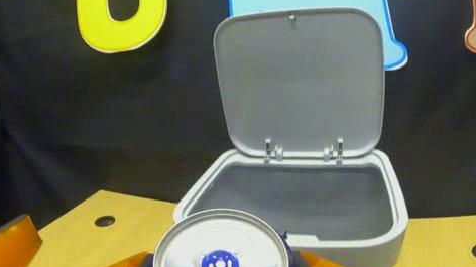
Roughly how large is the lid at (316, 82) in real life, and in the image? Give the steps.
True span ~ 19.4 cm
Edges: (220, 86), (384, 80)
Span in the image = sqrt((384 - 220)**2 + (86 - 80)**2) = 164 px
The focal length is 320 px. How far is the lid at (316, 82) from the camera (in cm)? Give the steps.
Depth = focal length * true span / span in the image = 320 * 19.4 / 164 = 37.9 cm
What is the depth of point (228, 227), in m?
0.14
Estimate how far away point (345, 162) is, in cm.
37.5
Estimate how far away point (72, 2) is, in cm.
71.9
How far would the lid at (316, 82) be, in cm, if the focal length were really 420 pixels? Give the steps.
Depth = focal length * true span / span in the image = 420 * 19.4 / 164 = 49.7 cm
